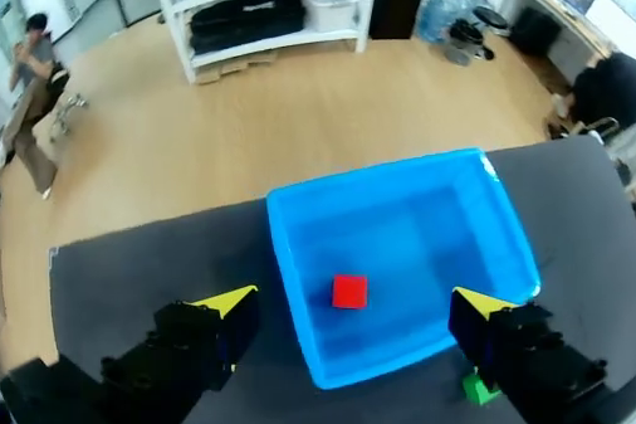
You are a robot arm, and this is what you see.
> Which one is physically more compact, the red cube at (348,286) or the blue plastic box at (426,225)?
The red cube.
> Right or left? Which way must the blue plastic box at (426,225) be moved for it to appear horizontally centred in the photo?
Left.
